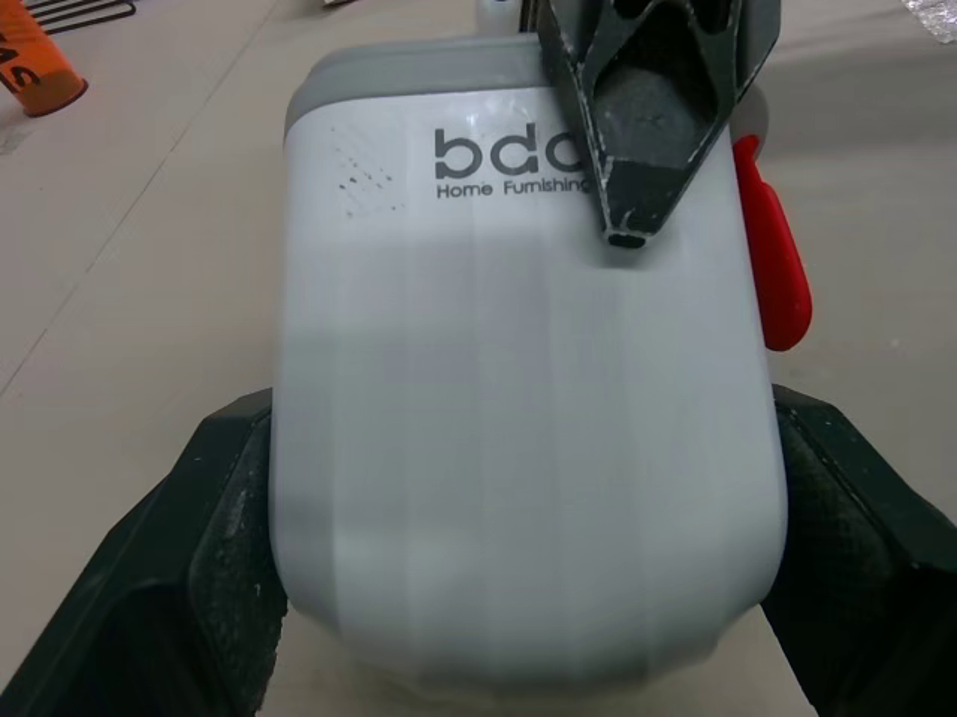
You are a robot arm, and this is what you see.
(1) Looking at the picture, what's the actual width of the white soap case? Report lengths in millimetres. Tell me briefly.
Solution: To fit around the white soap case, the fingers should spread 57 mm.
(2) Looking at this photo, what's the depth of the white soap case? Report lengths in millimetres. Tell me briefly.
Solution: Relative to the camera, the white soap case sits at a depth of 63 mm.
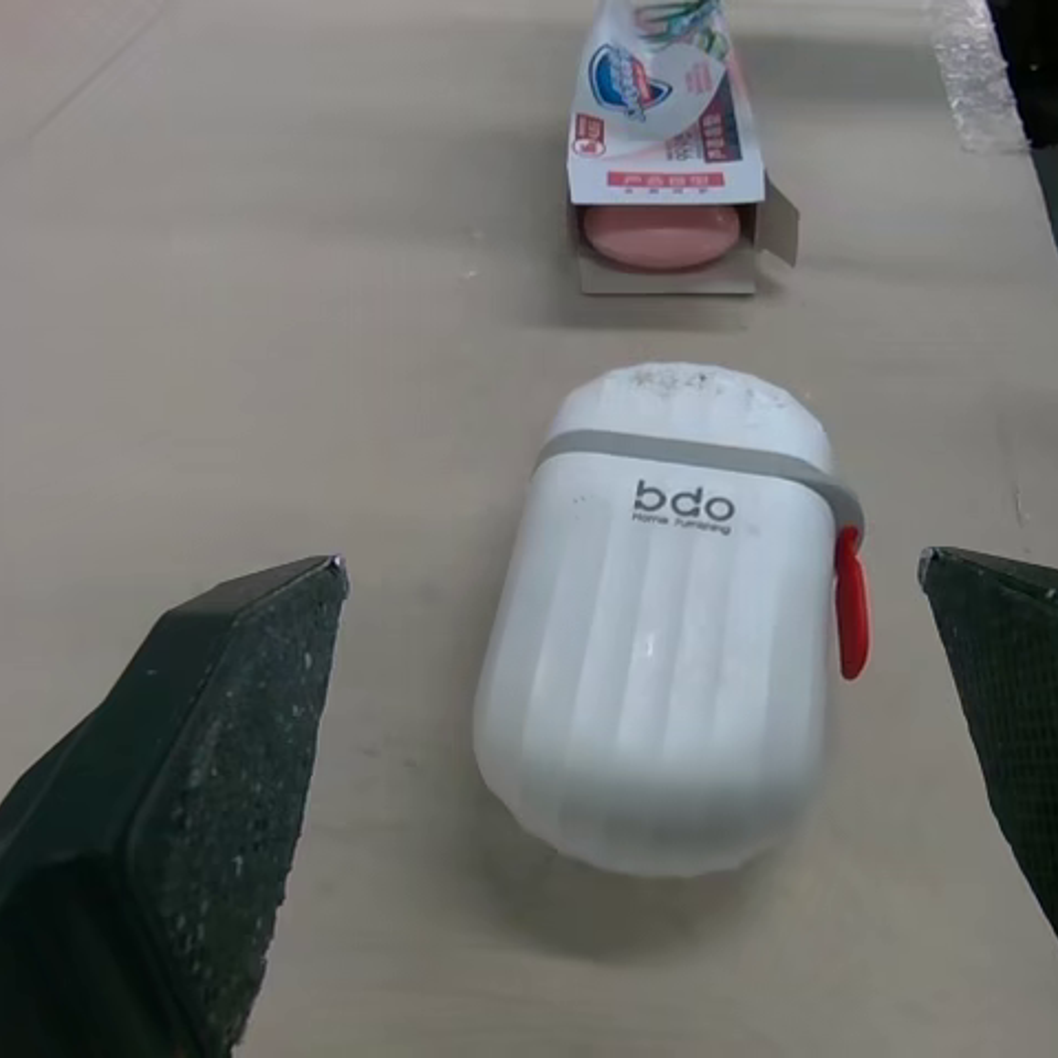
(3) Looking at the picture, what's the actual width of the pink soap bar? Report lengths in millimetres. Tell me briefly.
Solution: To fit around the pink soap bar, the fingers should spread 20 mm.
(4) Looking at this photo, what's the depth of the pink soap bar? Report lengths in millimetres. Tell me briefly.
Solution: Relative to the camera, the pink soap bar sits at a depth of 260 mm.
